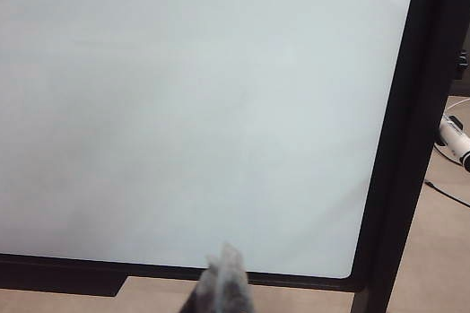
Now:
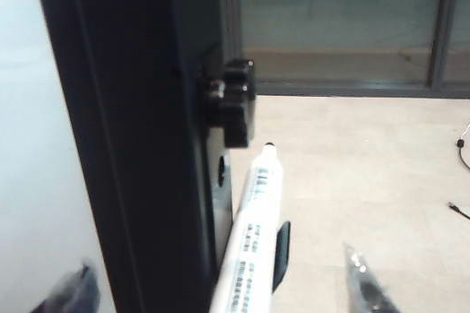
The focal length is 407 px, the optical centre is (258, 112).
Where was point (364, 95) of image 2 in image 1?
hidden
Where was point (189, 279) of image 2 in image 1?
[431, 127]
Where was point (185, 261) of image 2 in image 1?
[432, 119]
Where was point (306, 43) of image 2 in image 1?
hidden
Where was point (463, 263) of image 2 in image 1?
[437, 226]
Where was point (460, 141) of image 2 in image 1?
hidden
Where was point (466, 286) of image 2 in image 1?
[441, 244]
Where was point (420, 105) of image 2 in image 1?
hidden
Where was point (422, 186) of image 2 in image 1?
hidden
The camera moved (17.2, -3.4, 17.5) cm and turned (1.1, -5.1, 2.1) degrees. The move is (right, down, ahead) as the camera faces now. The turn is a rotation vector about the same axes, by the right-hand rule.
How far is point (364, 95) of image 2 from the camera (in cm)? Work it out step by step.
Same point in image 1: hidden, so can't triangulate
Estimated depth ≈ 216.5 cm
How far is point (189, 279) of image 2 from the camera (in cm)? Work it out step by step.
Same point in image 1: (431, 127)
Lens distortion: small
With the camera's turn undone = (431, 127) rotated by (-1.1, 5.1, -2.1) degrees = (476, 128)
Parallax in x = 476 - 189 = 287 px
Pixels from centre = 476 - 258 = 218 px
Depth = (focal length * move right - pixels from centre * move ahead) / parallax = (407 * 17.2 - 218 * 17.5) / 287 = (7000.4 - 3815) / 287 = 3185.4 / 287 = 11.1 cm
